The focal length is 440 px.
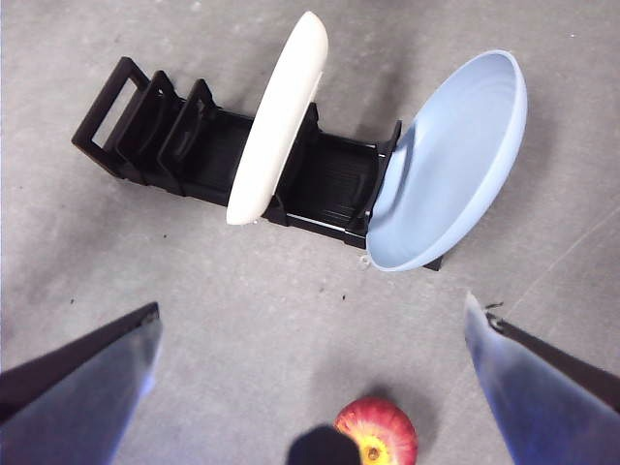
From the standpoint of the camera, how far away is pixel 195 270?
471 millimetres

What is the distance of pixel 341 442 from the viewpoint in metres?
0.151

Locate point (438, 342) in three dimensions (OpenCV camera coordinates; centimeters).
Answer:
(11.3, 10.4, 40.9)

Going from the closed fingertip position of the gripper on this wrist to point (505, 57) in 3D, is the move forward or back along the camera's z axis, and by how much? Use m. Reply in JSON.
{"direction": "forward", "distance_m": 0.174}

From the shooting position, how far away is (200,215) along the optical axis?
49.6cm

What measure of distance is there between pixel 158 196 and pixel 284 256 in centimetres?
17.3

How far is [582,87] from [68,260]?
60.2cm

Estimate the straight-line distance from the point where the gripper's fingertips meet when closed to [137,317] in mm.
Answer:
53

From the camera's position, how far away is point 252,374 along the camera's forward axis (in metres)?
0.087

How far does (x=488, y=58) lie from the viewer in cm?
32.8

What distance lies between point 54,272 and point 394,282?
1.246ft

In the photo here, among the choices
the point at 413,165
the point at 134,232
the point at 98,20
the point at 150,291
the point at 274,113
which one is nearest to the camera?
the point at 274,113

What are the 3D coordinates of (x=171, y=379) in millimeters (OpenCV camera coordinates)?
(-143, 146, 431)

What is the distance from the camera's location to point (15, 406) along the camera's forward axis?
6.7cm

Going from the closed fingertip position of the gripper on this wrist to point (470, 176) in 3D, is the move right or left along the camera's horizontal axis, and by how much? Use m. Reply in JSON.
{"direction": "right", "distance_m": 0.111}

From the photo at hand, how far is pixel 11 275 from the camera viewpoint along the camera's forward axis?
505 mm

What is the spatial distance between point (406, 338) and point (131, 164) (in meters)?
0.338

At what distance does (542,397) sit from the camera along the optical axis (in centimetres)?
8.4

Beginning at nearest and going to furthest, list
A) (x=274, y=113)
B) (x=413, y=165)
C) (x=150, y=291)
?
(x=274, y=113)
(x=413, y=165)
(x=150, y=291)

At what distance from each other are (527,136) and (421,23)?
19.9cm

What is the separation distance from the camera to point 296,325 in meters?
0.434

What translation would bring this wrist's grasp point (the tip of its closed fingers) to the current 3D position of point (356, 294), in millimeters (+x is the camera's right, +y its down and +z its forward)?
(39, 38, 304)

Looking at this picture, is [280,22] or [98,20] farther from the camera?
[98,20]

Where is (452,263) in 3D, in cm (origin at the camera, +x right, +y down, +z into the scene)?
(13.4, 3.3, 43.2)

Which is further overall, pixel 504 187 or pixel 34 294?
pixel 34 294

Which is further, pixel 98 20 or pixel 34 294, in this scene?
pixel 98 20

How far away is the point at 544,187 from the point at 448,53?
0.199 metres
